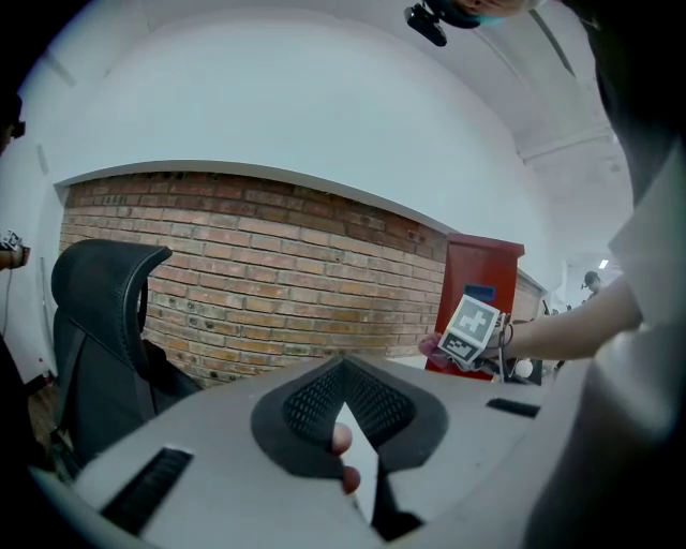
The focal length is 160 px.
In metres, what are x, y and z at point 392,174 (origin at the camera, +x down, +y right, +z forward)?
(-0.376, 0.190, 0.534)

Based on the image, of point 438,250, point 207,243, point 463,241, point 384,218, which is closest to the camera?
point 463,241

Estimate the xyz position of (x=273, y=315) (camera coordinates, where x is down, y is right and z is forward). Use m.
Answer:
(0.157, -0.260, 0.582)

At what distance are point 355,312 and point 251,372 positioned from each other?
0.511m

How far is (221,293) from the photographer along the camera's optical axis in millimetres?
519

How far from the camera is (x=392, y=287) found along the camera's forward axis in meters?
0.727

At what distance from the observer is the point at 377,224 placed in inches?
26.99

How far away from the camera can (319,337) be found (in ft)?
2.098

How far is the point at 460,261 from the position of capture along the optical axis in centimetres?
35.3

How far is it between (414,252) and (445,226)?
0.190 m

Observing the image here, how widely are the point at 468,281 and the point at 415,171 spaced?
498 mm

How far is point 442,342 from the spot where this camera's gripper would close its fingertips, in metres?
0.204

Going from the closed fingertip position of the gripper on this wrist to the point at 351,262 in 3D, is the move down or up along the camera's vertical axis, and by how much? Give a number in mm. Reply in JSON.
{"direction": "up", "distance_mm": 105}

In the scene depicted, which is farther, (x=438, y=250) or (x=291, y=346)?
(x=438, y=250)

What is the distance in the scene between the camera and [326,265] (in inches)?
24.89

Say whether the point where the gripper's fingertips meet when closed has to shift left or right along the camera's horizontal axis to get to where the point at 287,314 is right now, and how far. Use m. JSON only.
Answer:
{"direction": "left", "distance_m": 0.217}

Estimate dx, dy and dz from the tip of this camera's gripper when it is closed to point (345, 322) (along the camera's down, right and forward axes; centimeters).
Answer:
(14.8, 0.7, 55.9)

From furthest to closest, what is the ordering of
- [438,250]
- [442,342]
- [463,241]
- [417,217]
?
[438,250] > [417,217] > [463,241] > [442,342]

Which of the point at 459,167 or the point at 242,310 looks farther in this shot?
the point at 459,167

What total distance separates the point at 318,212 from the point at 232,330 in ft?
1.878

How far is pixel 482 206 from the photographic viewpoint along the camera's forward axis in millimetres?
722

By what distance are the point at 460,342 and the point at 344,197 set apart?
2.061 ft

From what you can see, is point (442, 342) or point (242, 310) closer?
point (442, 342)

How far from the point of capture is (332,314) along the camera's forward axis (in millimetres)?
650

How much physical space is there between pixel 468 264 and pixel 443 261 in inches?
21.51

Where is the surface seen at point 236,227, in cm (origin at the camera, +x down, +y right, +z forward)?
(-17.3, -38.9, 52.3)

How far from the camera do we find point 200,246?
0.486 m
